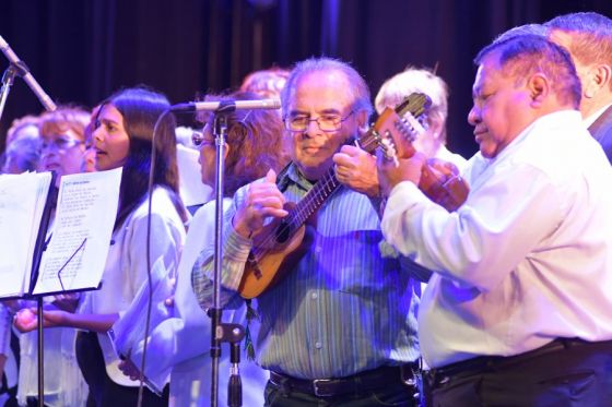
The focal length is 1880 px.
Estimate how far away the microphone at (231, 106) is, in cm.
492.0
